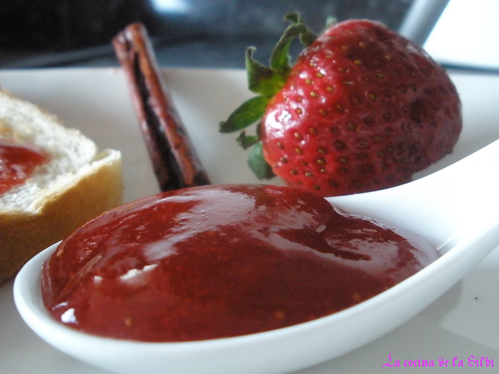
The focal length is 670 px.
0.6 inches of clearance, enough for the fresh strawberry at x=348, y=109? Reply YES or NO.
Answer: NO
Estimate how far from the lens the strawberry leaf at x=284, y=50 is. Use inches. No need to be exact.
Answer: 5 inches
